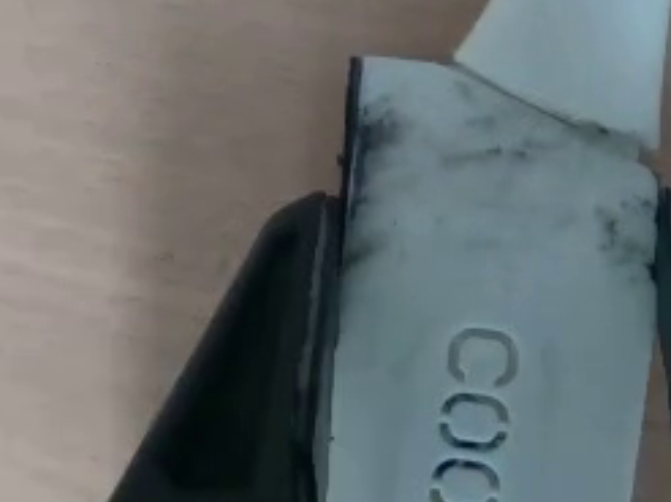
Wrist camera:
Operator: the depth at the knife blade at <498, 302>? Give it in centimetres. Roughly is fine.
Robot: 13 centimetres
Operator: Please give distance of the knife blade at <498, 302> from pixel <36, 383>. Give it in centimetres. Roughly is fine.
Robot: 8 centimetres
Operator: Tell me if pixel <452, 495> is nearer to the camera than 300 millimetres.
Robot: yes
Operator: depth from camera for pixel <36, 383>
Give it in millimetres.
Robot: 153 millimetres
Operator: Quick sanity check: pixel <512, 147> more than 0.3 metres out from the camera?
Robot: no
